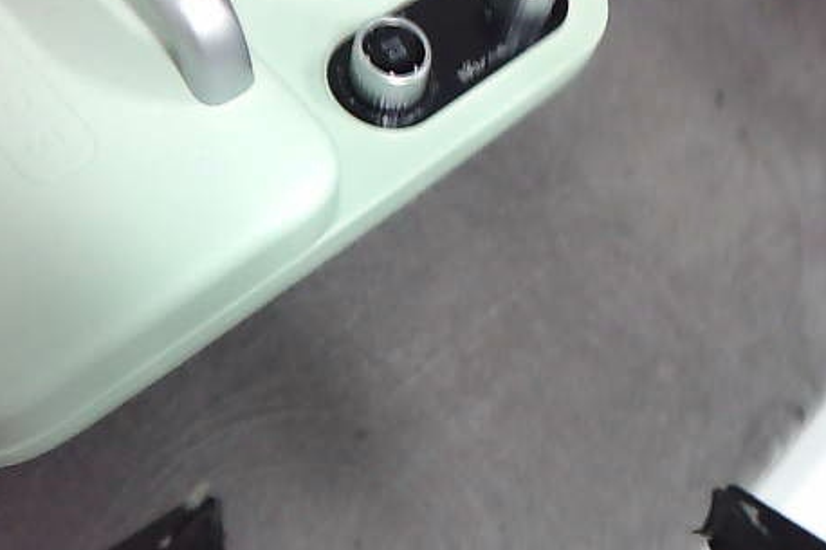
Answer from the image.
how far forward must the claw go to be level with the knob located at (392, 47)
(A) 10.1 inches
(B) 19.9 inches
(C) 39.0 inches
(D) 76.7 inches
A

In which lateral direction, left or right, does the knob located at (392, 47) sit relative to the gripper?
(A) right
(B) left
B

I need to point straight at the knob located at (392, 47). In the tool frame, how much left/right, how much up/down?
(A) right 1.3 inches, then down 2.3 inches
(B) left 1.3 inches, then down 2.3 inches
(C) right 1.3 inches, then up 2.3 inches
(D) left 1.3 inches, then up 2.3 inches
D

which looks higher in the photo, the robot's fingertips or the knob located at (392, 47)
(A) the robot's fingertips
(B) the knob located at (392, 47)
B

